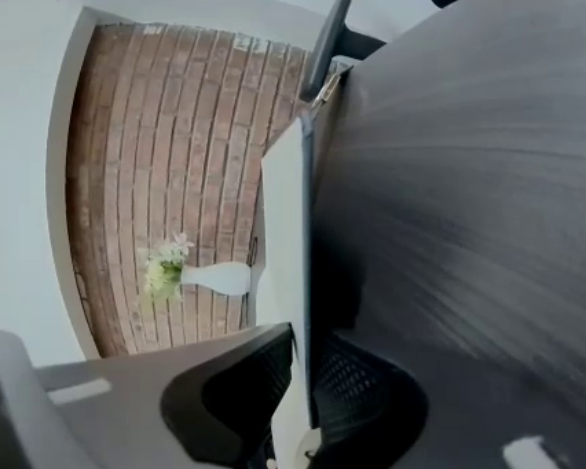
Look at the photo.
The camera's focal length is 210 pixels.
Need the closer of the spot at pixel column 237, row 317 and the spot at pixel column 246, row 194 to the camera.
the spot at pixel column 246, row 194
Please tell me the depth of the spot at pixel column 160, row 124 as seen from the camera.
~54.1cm
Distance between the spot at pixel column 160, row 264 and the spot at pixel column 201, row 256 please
~18.8cm
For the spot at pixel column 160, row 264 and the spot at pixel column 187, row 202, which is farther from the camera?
the spot at pixel column 187, row 202
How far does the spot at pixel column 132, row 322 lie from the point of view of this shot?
~73.0cm
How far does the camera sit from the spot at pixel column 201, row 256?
~70.8cm
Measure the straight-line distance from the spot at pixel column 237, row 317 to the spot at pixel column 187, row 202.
~49.2cm
